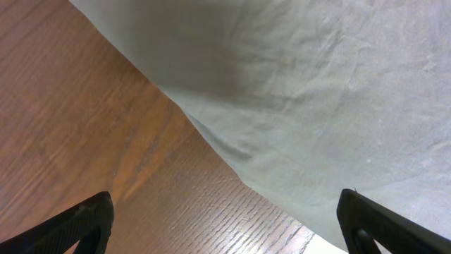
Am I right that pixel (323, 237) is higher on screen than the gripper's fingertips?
No.

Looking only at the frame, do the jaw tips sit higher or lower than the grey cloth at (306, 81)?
The jaw tips are lower in the frame.

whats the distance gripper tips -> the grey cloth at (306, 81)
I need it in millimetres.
The fingertips are 133 millimetres from the grey cloth at (306, 81).

